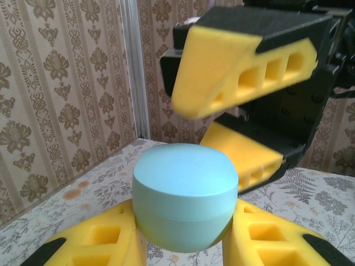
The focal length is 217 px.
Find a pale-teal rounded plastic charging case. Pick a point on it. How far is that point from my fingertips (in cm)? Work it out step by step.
Where the fingertips would meet: pixel (183, 212), depth ≈ 9.4 cm
Pale-teal rounded plastic charging case: pixel (182, 202), depth ≈ 6.4 cm
Forward = object depth − fingertip depth = 6.4 − 9.4 = -3.0 cm
Right of the fingertips ≈ -0.1 cm
Down from the fingertips ≈ -1.4 cm
Distance = √(forward² + right² + down²) = √((-3.0)² + (-0.1)² + (-1.4)²) = 3.3 cm
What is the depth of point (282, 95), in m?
0.139
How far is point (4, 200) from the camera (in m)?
0.470
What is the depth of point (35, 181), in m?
0.527
